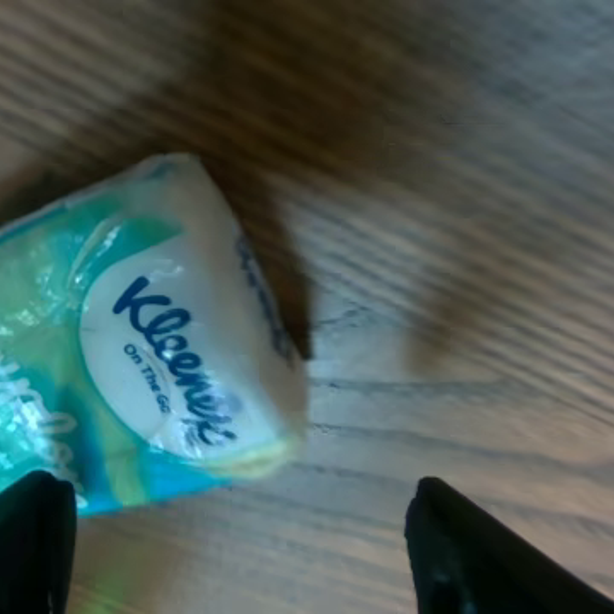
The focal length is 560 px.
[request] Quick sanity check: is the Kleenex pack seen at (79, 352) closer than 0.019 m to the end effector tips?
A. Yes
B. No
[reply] B. No
